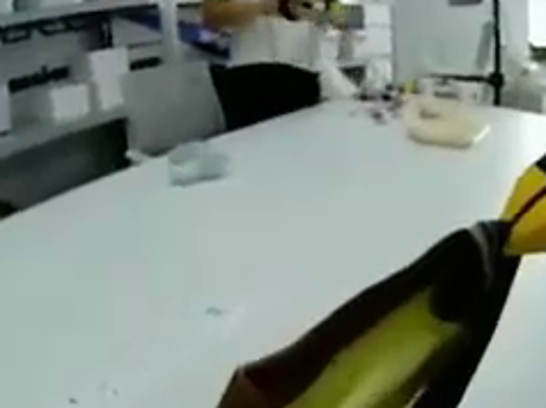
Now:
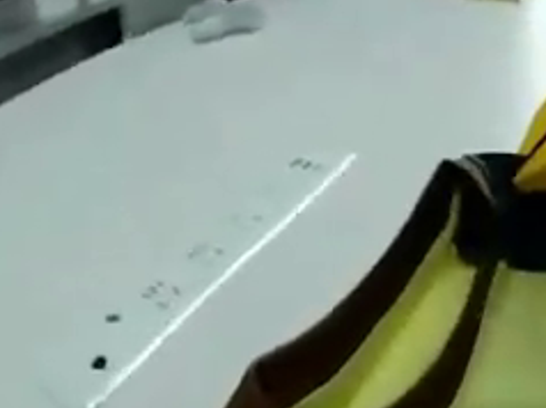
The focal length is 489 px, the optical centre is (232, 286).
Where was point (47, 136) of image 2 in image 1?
[48, 257]
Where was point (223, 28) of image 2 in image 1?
[198, 173]
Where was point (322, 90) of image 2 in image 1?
[253, 246]
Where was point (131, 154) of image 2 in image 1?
[107, 286]
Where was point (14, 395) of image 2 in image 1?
out of view
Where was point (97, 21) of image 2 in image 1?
[105, 129]
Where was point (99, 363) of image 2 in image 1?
out of view
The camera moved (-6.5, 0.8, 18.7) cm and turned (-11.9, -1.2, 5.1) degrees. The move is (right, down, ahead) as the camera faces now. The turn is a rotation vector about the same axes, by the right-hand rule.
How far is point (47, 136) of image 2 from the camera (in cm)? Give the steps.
Same point in image 1: (48, 257)
Lens distortion: too large to triangulate
Estimated depth ≈ 54.4 cm
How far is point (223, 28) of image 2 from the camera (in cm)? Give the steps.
Same point in image 1: (198, 173)
Lens distortion: too large to triangulate
Estimated depth ≈ 75.0 cm
